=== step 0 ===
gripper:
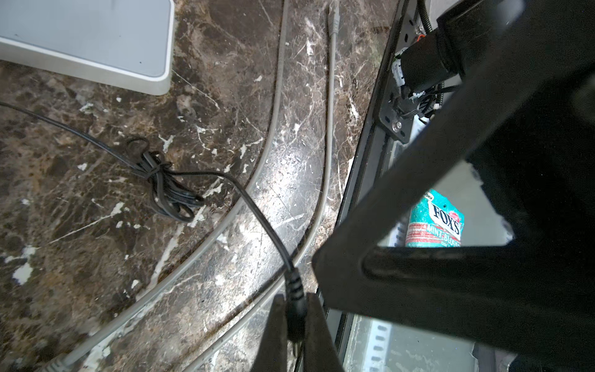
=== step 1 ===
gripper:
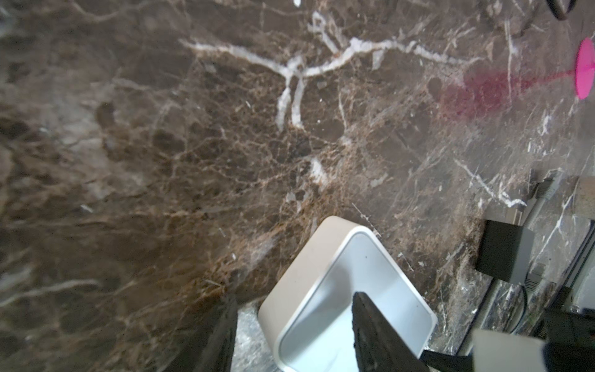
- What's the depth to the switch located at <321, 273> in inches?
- Approximately 3.7 inches
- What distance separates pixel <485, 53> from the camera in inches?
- Approximately 6.9 inches
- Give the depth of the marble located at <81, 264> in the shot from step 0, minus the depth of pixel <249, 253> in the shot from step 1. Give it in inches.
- 1.6 inches
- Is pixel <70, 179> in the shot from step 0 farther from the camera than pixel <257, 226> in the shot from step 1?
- Yes
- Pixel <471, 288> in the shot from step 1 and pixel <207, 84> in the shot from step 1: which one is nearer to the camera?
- Pixel <207, 84> in the shot from step 1
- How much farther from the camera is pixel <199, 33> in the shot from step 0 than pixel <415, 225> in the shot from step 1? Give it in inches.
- 1.3 inches
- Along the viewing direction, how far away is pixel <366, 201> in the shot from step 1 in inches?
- Approximately 5.1 inches
